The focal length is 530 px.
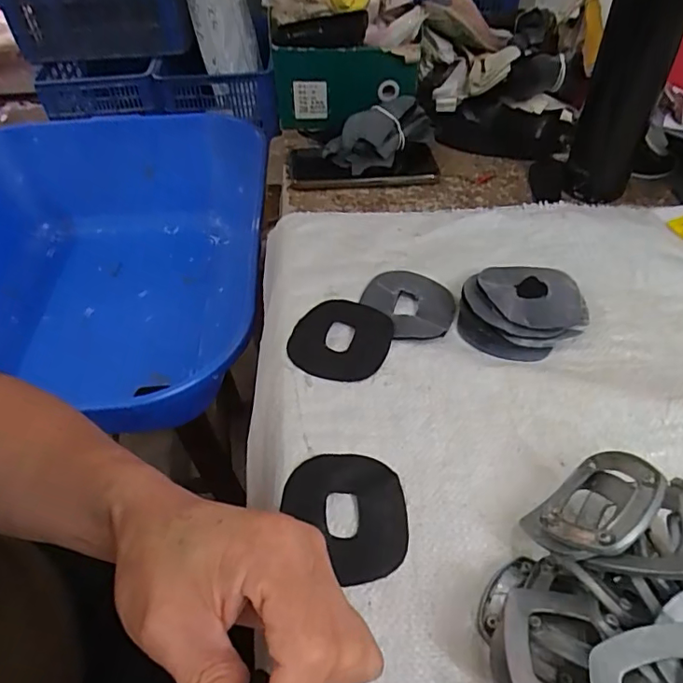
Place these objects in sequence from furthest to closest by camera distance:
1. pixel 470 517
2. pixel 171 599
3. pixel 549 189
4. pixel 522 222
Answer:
1. pixel 549 189
2. pixel 522 222
3. pixel 470 517
4. pixel 171 599

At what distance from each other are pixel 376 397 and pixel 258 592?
0.725ft

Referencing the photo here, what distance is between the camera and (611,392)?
1.247 feet

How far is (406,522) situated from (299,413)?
0.345ft

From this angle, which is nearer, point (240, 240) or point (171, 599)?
point (171, 599)

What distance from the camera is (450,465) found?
1.148 ft

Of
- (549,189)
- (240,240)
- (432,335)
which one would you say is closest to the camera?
(432,335)

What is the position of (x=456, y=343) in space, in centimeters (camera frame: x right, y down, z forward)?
(9.2, 0.2, 42.5)

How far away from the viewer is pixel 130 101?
1805mm

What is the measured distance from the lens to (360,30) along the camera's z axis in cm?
61.4

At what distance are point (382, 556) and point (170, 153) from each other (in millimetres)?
825

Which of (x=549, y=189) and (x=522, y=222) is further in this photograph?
(x=549, y=189)

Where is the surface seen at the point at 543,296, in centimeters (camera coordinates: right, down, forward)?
(16.3, -3.6, 43.1)

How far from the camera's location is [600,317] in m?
0.446

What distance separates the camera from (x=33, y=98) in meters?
2.266

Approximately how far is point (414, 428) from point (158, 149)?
77.0 cm

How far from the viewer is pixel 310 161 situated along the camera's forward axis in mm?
618

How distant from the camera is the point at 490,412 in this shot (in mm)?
377

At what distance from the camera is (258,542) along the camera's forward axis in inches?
7.19

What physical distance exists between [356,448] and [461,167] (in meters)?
0.396

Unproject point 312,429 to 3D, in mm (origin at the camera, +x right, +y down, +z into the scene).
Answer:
(-20, 61, 368)

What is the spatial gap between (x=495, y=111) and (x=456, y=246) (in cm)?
28.1

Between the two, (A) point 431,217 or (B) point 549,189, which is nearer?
(A) point 431,217
